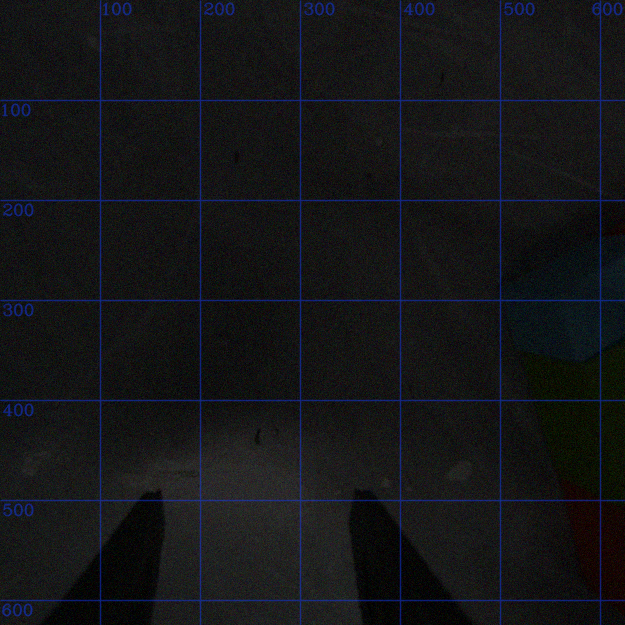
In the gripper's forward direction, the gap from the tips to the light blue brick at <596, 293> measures 2.5 inches.
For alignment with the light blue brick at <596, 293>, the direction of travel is right.
